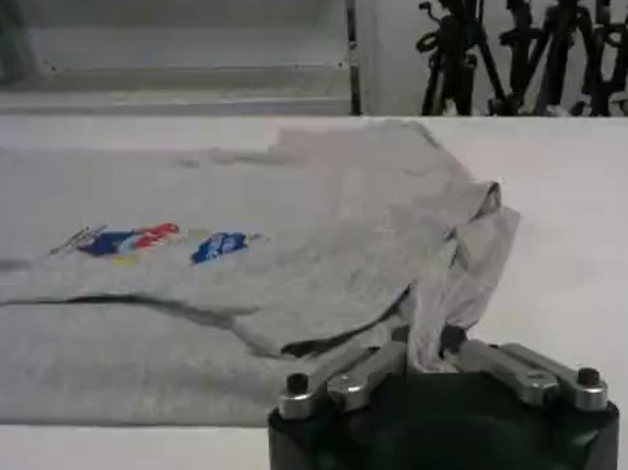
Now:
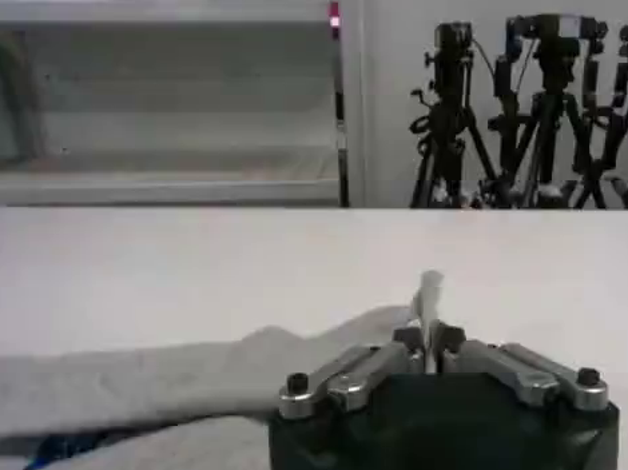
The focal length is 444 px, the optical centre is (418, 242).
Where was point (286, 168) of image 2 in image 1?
[291, 87]
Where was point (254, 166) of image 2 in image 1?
[258, 85]
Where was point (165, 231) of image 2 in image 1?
[190, 137]
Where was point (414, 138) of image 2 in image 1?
[422, 57]
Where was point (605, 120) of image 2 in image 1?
[618, 38]
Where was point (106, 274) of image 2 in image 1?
[143, 173]
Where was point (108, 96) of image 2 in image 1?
[96, 10]
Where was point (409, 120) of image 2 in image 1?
[416, 39]
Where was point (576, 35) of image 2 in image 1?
out of view
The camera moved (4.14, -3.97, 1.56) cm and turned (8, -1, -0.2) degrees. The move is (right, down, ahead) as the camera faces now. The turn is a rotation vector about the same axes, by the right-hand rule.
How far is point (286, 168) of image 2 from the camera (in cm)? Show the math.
Match in image 1: (291, 87)
Lens distortion: small
Corrected for the turn = (291, 87) rotated by (-8, 1, 0.2) degrees = (304, 154)
Disparity in x = 304 - 286 = 18 px
Pixels from centre = 304 - 418 = -114 px
Depth = (focal length * move right - pixels from centre * move ahead) / disparity = (444 * 4.14 - (-114) * 1.56) / 18 = (1838.16 - (-177.84)) / 18 = 2016 / 18 = 112.0 cm
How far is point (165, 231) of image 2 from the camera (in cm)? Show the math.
Match in image 1: (190, 137)
Lens distortion: small
Corrected for the turn = (190, 137) rotated by (-8, 1, 0.2) degrees = (205, 201)
Disparity in x = 205 - 165 = 40 px
Pixels from centre = 205 - 418 = -213 px
Depth = (focal length * move right - pixels from centre * move ahead) / disparity = (444 * 4.14 - (-213) * 1.56) / 40 = (1838.16 - (-332.28)) / 40 = 2170.44 / 40 = 54.3 cm
